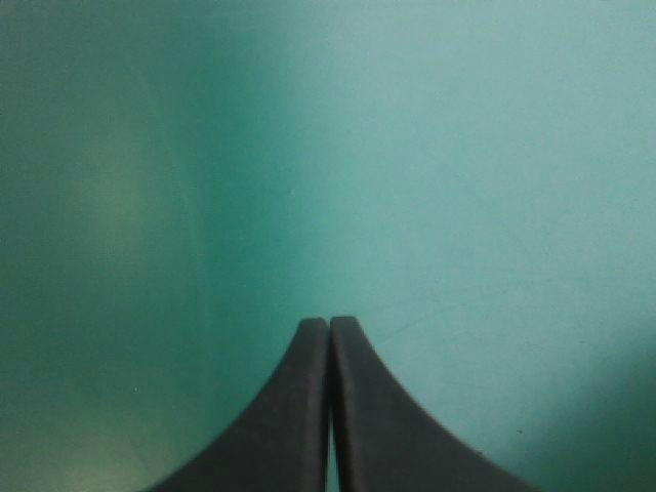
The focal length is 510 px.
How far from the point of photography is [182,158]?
1.256 feet

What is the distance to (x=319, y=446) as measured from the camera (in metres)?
0.073

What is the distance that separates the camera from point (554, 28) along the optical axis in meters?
0.431

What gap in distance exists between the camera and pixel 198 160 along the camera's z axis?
382 millimetres

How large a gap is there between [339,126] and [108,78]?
0.188 meters

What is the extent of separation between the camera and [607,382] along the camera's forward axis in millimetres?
326

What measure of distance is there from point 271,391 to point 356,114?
0.337m

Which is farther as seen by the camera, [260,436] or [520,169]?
[520,169]

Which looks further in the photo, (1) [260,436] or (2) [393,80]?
(2) [393,80]

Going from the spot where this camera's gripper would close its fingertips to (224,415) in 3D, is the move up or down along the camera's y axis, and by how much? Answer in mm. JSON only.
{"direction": "down", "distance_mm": 90}

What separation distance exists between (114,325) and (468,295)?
0.782 feet

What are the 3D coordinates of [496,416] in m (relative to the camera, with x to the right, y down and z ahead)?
(0.107, 0.122, 0.318)

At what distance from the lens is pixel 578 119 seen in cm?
39.8

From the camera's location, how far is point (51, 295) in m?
0.345

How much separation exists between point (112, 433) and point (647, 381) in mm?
337

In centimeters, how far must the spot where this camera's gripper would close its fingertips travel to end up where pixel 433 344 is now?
23.1

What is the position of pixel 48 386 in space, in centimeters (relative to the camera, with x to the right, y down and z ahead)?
(-17.4, 10.5, 32.4)

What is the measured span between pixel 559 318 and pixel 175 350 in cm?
25.4

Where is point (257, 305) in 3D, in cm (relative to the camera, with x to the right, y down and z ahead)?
(-4.5, 5.8, 34.3)

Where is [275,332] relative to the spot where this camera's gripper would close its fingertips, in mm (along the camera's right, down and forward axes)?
(-34, 43, 216)

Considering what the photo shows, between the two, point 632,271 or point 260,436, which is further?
point 632,271

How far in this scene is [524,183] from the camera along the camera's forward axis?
377mm

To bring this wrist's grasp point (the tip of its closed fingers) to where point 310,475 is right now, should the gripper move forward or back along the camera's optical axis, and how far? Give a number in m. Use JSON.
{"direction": "back", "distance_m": 0.058}

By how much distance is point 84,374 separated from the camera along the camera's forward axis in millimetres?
327

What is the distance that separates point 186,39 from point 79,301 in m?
0.222
